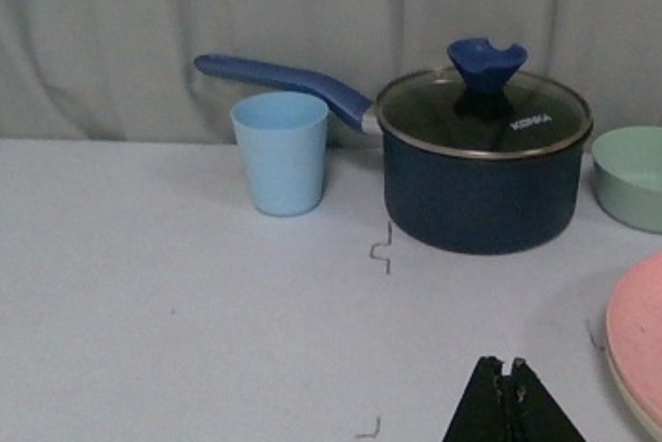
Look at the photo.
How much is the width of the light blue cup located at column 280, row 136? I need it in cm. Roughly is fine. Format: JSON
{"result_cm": 6}
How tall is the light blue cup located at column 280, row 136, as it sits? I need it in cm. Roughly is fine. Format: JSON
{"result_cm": 8}
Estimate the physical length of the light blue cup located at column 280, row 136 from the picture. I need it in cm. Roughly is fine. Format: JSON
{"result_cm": 10}
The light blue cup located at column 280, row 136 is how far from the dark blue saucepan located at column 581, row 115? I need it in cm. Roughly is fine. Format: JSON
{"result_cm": 23}
